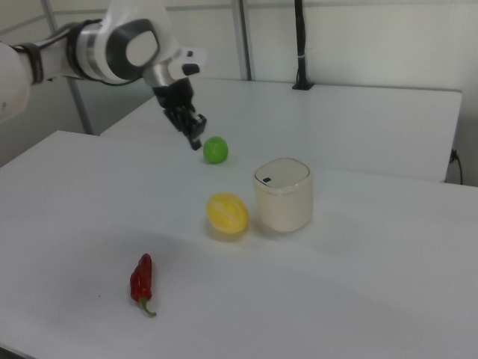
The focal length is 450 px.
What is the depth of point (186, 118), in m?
0.920
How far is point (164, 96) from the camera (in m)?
0.876
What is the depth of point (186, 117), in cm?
91.7
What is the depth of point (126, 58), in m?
0.731
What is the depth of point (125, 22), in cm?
73.8
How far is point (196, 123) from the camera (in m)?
0.900
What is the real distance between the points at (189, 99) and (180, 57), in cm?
9.0
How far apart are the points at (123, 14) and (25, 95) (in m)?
0.234
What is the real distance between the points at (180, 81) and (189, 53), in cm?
5.6
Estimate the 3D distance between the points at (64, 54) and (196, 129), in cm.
27.7
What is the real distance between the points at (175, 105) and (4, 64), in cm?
36.4
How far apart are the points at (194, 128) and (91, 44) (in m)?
0.263
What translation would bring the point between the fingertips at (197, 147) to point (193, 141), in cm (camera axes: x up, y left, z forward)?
1.1, 0.6, -2.3
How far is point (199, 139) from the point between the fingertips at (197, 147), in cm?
2.8
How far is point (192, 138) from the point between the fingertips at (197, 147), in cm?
3.4
